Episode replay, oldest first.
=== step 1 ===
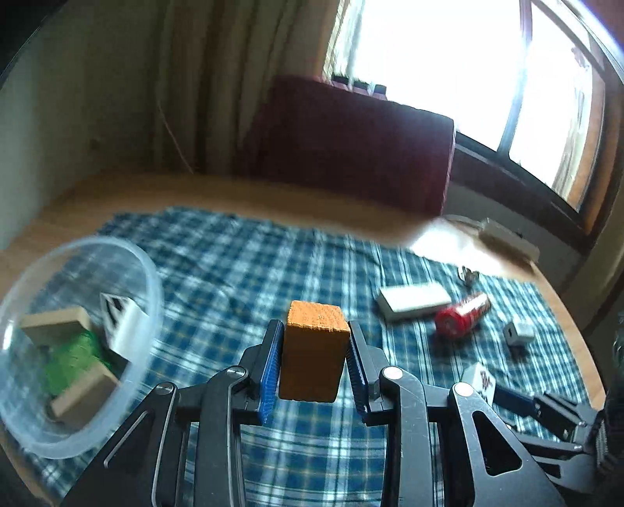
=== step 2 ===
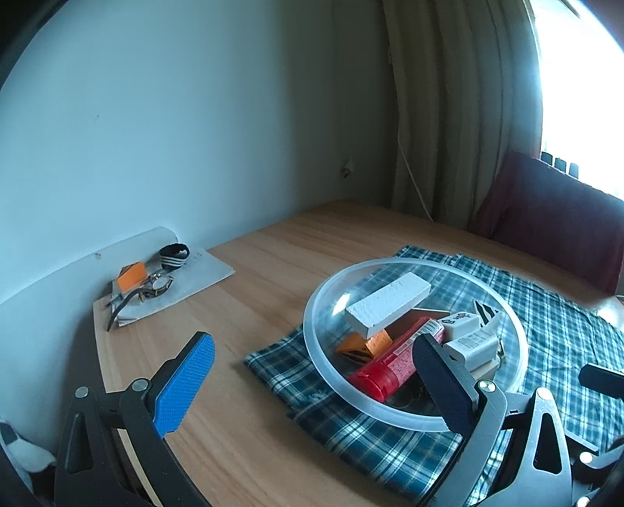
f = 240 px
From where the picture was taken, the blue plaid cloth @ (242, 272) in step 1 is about 9.3 inches away.
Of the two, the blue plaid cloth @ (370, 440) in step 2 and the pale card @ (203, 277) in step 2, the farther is the pale card.
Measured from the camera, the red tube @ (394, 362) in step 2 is 6.0 inches away.
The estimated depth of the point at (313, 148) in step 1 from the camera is 19.0 inches.
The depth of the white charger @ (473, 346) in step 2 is 5.8 inches.
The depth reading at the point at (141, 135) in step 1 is 19.4 inches.
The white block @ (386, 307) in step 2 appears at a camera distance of 7.7 inches.
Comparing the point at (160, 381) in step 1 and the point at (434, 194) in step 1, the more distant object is the point at (434, 194) in step 1.
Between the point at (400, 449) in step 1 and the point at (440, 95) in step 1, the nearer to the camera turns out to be the point at (400, 449) in step 1.
